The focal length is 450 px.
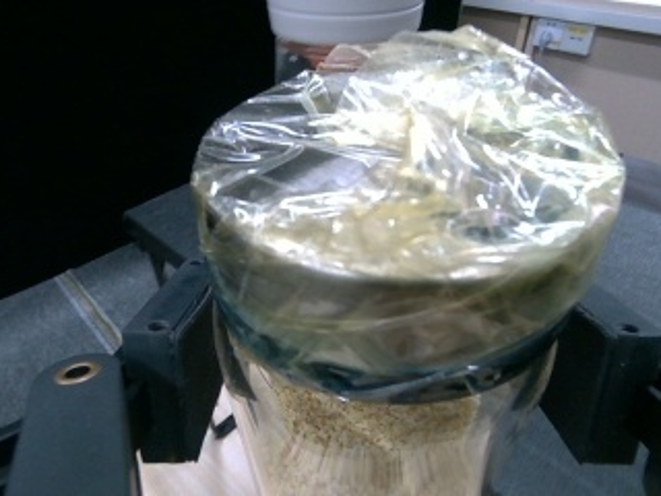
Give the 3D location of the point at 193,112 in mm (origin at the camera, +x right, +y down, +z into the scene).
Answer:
(-330, -326, 1077)

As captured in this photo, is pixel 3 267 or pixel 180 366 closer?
pixel 180 366

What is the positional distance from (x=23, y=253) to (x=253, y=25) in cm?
74.0

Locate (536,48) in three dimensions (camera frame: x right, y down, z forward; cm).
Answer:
(66.6, -64.6, 144.6)

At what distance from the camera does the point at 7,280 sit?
3.349ft

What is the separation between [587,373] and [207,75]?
1.11 meters

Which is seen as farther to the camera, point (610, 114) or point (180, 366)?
point (610, 114)

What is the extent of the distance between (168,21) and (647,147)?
1380mm

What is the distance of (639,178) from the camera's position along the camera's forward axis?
1937mm

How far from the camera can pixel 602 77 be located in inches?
53.73

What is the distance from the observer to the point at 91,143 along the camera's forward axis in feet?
3.19

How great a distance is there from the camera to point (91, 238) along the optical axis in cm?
109.2

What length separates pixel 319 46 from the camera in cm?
15.1

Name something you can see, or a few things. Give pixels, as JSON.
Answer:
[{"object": "jar", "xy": [405, 280]}]

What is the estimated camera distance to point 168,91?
1.01 metres

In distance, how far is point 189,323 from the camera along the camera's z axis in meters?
0.07

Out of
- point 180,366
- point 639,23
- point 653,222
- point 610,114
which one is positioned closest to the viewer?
point 180,366

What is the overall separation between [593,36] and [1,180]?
159.2cm
